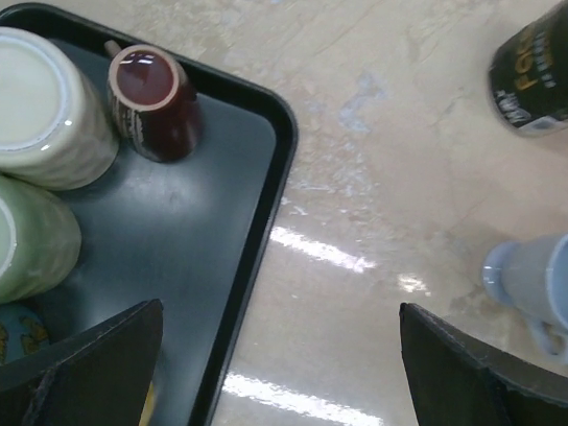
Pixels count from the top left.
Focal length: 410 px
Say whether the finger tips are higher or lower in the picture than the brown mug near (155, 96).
Lower.
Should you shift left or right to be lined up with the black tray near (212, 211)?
left
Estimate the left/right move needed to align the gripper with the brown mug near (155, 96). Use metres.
left: 0.082
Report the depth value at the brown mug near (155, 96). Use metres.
0.251
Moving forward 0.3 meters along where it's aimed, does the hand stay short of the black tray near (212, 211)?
No.
